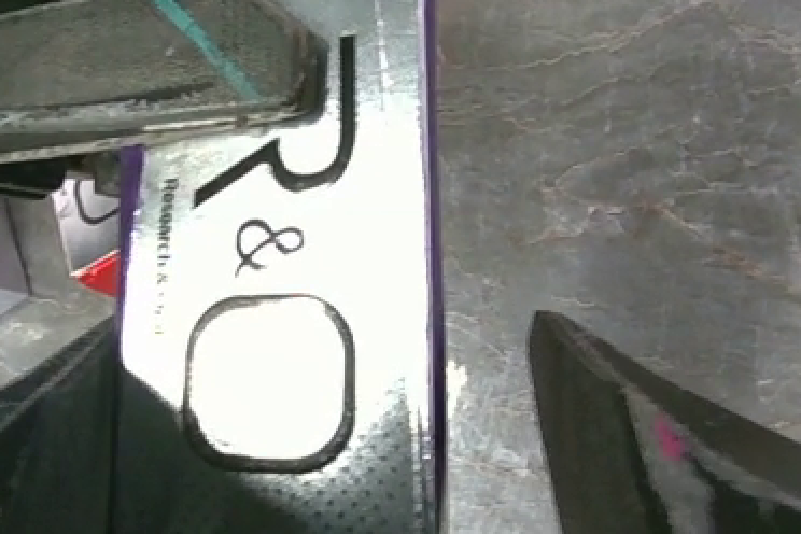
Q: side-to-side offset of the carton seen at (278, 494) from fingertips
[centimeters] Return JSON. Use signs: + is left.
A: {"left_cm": 0.8}
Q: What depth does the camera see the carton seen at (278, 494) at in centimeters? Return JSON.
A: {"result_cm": 11.1}
